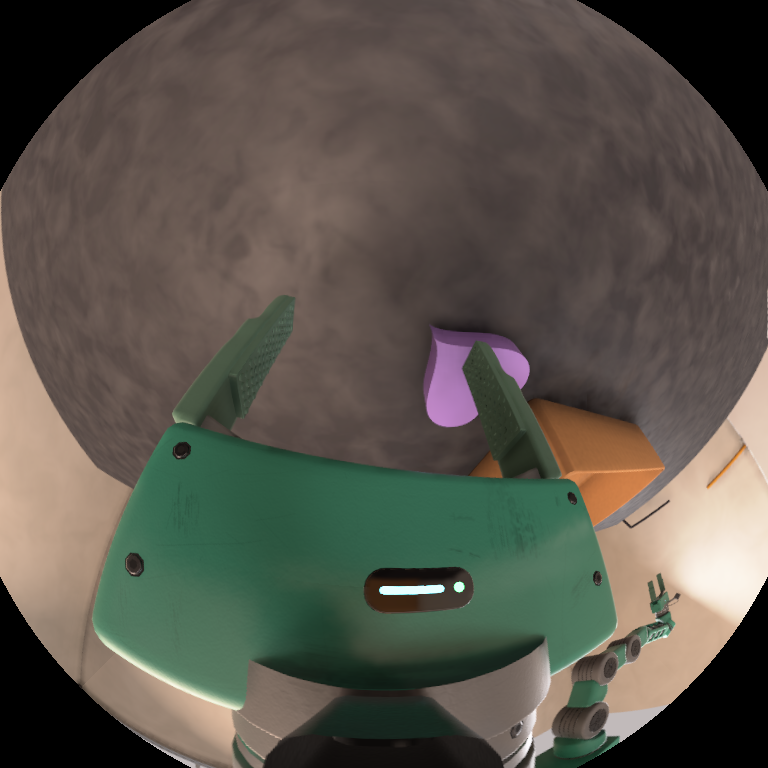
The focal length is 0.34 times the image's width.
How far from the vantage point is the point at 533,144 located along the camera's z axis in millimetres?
94

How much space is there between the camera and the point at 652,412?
0.25m

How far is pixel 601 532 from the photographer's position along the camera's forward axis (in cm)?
140.2

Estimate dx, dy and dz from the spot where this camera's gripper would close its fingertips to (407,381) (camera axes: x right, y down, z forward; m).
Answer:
(0.019, 0.026, 0.068)

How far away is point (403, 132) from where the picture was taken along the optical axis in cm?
9.9

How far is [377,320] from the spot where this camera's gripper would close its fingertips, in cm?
3.8

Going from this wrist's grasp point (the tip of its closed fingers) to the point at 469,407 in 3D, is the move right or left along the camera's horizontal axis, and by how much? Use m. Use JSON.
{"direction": "right", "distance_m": 0.068}

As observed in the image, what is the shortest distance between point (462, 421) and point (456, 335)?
0.246ft

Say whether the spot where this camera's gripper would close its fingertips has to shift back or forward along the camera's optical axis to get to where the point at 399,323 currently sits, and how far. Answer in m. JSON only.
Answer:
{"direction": "forward", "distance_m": 0.036}

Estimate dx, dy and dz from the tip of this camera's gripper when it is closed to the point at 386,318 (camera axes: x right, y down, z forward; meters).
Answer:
(0.001, -0.017, 0.034)

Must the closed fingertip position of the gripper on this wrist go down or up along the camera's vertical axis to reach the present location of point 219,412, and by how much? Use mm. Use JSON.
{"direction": "down", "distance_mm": 38}

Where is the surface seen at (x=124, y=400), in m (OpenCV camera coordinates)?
(-0.360, 0.023, 0.229)

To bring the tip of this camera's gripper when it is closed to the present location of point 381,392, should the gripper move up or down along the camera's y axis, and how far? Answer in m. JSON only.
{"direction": "down", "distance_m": 0.035}

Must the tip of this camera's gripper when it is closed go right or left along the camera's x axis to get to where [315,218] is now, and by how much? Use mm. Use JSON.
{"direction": "left", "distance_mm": 43}

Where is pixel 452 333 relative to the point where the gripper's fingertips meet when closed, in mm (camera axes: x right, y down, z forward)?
(49, -8, 36)

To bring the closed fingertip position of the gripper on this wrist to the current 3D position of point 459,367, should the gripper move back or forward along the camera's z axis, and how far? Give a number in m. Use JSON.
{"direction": "forward", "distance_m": 0.033}

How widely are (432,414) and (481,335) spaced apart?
7.3 cm

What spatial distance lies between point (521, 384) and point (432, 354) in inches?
3.03

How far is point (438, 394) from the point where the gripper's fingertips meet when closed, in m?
0.07

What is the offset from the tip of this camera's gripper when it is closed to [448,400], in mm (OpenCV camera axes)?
(49, 41, 52)
